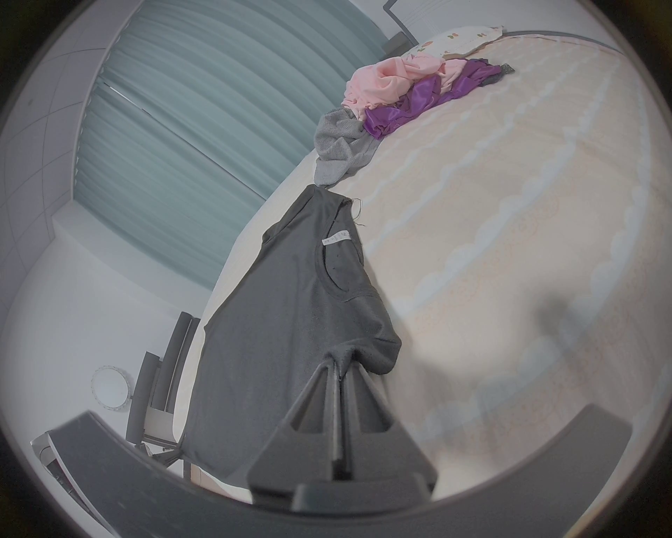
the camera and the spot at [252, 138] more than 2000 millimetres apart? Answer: no
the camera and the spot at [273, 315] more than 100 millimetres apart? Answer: yes
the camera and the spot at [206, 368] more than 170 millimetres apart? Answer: yes
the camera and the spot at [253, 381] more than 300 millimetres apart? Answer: no
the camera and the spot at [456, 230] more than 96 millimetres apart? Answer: yes
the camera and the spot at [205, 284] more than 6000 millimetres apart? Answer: no
